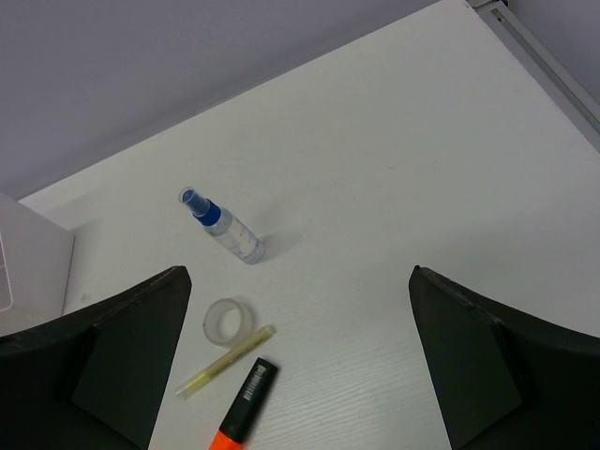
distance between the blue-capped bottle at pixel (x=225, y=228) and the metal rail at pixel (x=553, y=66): 413 mm.
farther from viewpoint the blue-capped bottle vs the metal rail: The metal rail.
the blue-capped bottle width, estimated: 29 mm.
